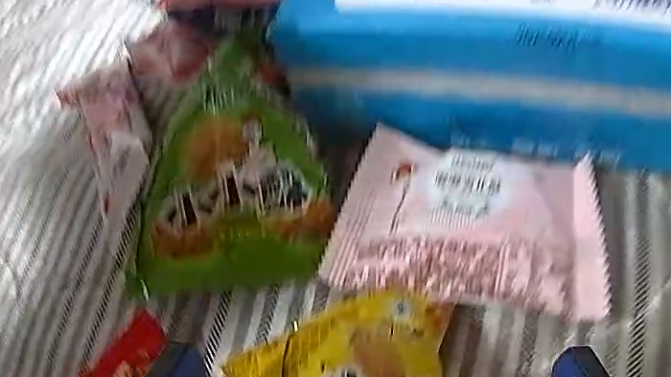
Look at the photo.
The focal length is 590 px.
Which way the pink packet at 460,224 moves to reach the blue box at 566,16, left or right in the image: right.
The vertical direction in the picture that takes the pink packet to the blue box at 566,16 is up.
